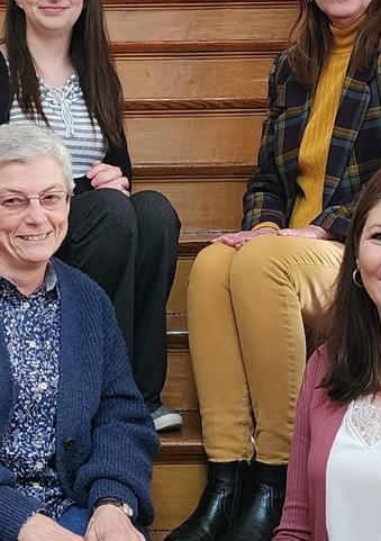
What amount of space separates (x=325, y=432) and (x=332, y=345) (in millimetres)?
130

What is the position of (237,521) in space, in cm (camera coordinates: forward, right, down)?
(201, 8, 43)

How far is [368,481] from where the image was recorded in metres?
1.52

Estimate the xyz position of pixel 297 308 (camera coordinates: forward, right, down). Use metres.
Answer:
(2.04, 0.18, 0.07)

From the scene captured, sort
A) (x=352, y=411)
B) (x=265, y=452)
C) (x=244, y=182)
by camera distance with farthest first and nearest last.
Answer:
(x=244, y=182) > (x=265, y=452) > (x=352, y=411)

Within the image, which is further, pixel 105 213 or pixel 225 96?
pixel 225 96

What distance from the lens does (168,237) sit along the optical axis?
7.44 feet

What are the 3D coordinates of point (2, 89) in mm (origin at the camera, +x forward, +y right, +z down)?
(2401, -378, -364)

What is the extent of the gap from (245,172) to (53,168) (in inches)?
40.8

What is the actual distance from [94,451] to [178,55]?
176 centimetres

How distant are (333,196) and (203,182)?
0.71m

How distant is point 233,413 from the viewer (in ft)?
6.83

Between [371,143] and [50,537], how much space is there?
0.95 meters

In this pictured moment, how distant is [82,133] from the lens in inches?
95.5

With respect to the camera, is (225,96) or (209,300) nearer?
(209,300)

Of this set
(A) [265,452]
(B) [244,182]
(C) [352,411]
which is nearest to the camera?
(C) [352,411]

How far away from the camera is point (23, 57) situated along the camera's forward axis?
2.44 metres

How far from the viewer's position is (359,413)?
1585mm

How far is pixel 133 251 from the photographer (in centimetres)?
221

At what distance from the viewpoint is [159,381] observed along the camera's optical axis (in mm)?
2263

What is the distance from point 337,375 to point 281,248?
47cm

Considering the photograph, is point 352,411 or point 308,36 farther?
point 308,36

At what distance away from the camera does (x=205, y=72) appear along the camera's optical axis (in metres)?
3.35
